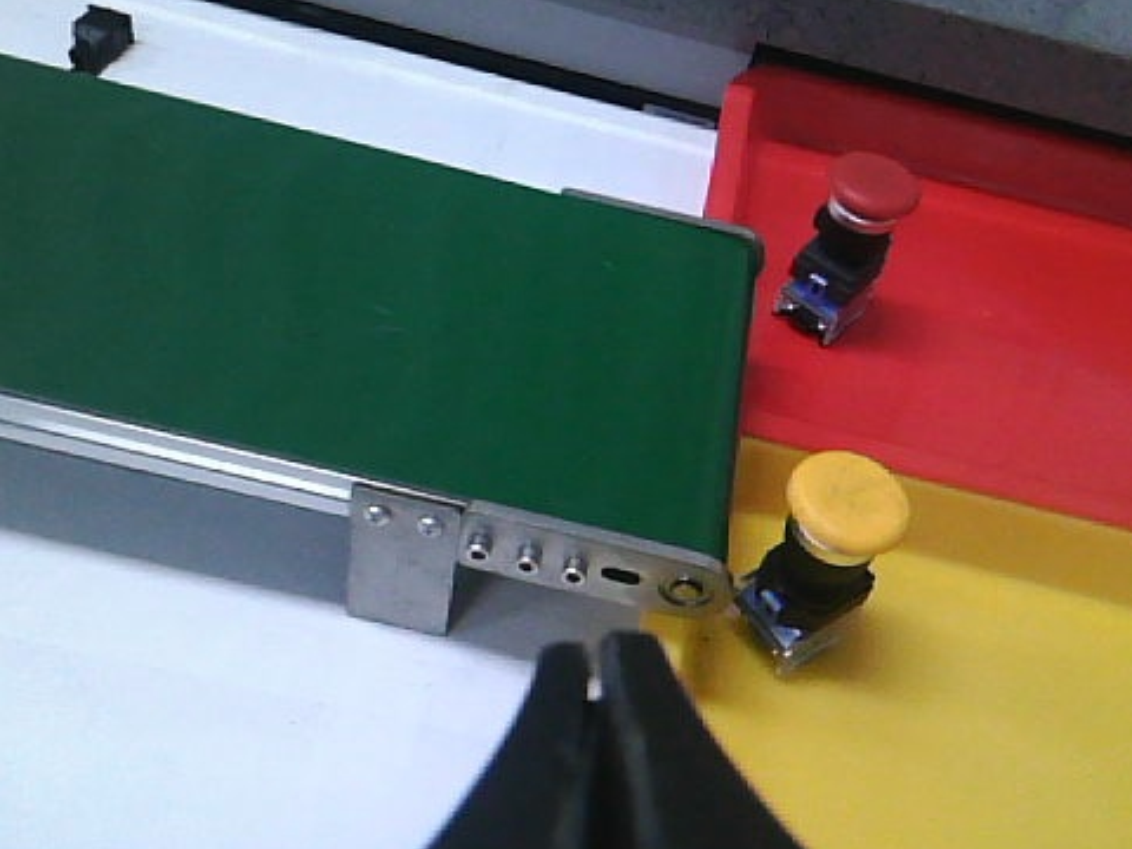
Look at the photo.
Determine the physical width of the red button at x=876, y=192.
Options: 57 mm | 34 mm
34 mm
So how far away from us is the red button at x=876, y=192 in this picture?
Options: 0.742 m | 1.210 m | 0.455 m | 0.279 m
0.455 m
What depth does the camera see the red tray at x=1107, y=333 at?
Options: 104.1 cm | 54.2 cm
54.2 cm
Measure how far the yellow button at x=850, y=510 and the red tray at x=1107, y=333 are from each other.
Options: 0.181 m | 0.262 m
0.262 m
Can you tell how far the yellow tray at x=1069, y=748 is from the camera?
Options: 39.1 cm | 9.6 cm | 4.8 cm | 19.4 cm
39.1 cm
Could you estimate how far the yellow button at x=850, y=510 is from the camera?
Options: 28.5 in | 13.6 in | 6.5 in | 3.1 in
13.6 in
